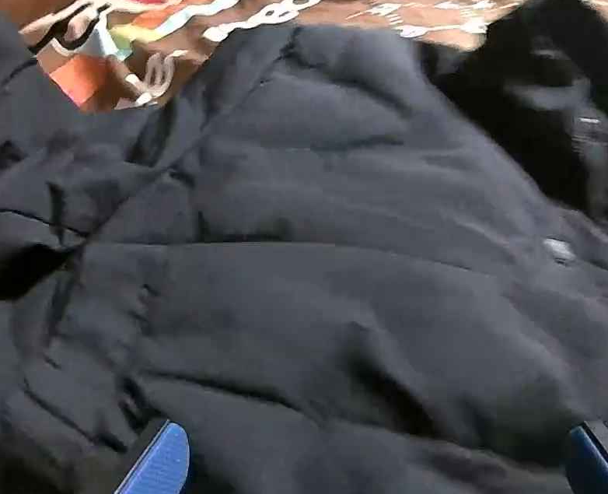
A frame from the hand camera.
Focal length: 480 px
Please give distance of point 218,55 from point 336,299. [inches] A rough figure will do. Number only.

8

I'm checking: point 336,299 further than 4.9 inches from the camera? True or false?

true

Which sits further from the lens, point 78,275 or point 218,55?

point 218,55

